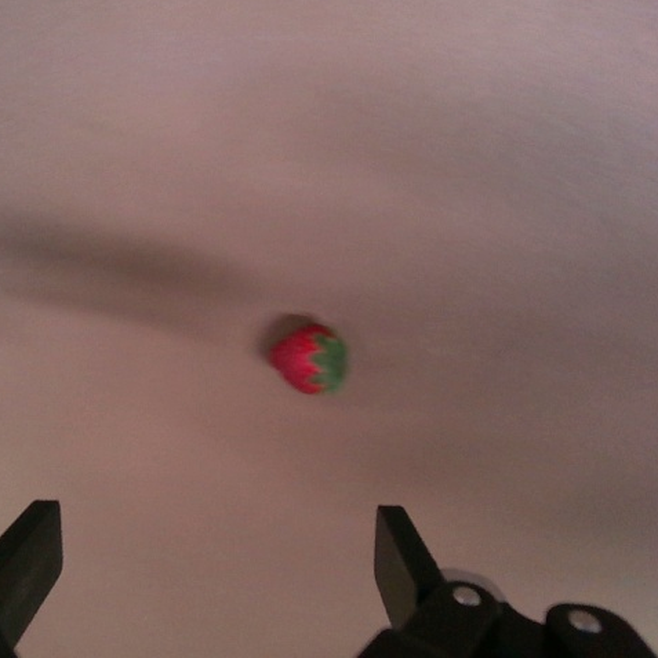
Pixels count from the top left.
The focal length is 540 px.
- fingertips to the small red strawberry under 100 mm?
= Yes.
